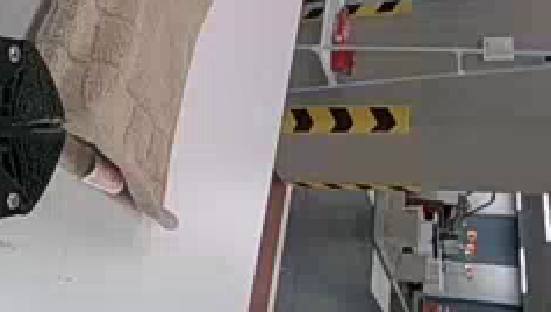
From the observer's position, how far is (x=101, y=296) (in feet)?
0.968

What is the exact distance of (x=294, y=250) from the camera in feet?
11.222

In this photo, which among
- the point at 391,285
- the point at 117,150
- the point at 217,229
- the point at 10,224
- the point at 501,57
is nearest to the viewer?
the point at 10,224

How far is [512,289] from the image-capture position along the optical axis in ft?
42.189

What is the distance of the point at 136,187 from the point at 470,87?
2159mm

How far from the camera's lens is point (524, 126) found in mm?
2148

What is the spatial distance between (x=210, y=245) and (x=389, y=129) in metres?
1.971

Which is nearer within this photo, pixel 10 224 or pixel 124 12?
pixel 10 224

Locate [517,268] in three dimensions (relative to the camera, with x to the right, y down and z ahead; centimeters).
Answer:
(578.9, 269.7, 1286.7)

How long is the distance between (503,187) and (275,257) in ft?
4.226

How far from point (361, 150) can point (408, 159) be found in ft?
0.766

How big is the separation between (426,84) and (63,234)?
219.9 centimetres

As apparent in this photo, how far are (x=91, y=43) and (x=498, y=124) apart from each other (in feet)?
7.073

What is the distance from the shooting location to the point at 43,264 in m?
0.250

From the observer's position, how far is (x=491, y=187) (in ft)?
8.910

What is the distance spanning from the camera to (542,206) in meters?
10.562

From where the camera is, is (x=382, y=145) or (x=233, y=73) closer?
(x=233, y=73)

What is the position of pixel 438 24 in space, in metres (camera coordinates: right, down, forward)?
(0.764, -0.626, 2.424)

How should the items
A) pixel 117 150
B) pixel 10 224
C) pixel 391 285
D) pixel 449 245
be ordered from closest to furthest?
pixel 10 224
pixel 117 150
pixel 391 285
pixel 449 245

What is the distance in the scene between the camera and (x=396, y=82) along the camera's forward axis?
2.334 m

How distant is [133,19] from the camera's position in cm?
28.2

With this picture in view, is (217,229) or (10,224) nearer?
(10,224)

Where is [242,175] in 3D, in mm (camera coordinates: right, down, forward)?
(-33, 18, 492)
